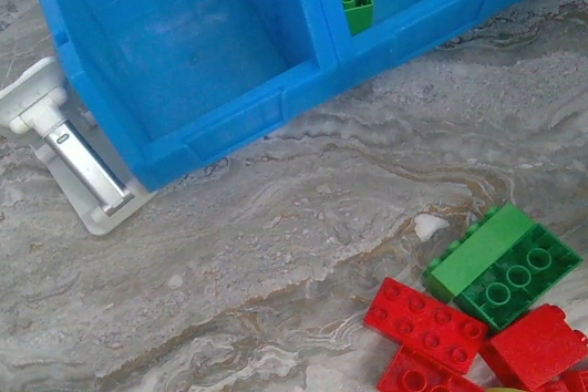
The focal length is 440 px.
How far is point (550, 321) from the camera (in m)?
0.231
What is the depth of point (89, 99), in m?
0.254
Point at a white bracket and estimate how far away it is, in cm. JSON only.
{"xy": [28, 105], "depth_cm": 28.4}
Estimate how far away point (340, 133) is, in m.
0.326
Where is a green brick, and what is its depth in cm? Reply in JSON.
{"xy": [491, 236], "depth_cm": 25.0}
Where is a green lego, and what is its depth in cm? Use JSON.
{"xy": [539, 260], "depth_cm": 25.3}
